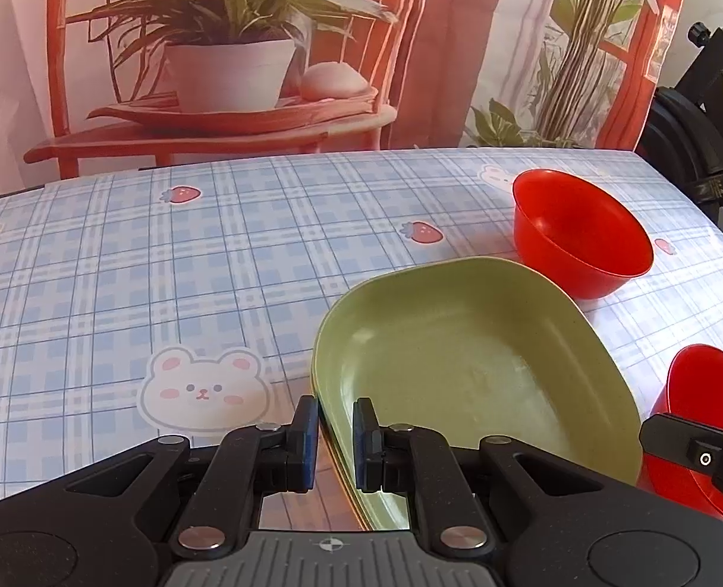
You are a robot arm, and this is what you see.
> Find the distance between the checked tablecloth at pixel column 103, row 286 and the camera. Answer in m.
0.247 meters
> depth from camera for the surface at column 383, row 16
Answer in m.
0.451 meters
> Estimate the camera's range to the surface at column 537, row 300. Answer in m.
0.214 meters
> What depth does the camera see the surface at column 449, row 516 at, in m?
0.065 meters
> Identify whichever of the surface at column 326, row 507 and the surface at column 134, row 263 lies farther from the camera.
The surface at column 134, row 263
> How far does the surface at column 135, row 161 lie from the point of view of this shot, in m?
0.477 meters
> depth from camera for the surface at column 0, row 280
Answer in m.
0.233 meters
